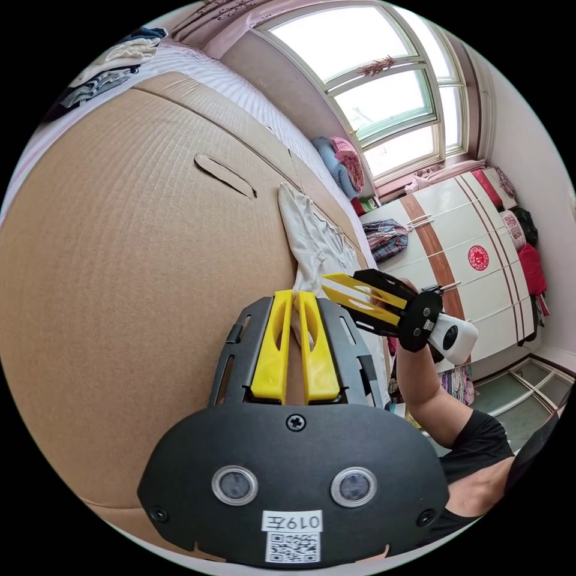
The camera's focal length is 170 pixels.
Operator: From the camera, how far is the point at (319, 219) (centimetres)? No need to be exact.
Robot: around 54 cm
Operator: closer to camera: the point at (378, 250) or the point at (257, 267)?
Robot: the point at (257, 267)
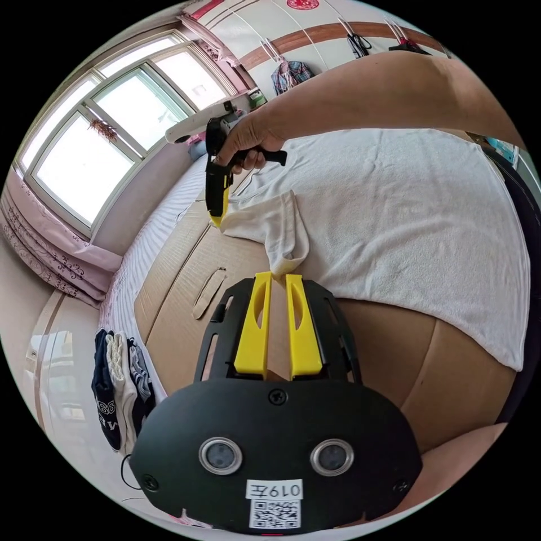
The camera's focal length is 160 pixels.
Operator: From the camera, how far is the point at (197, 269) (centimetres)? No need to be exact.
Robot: around 41 cm
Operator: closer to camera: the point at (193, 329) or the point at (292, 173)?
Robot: the point at (193, 329)
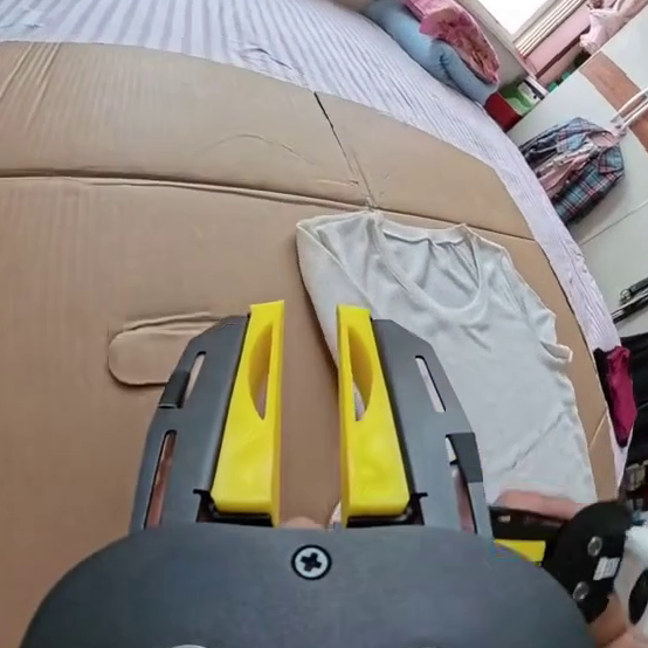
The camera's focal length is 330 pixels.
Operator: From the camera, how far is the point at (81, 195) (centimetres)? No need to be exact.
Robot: around 25 cm
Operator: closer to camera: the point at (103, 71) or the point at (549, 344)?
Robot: the point at (103, 71)
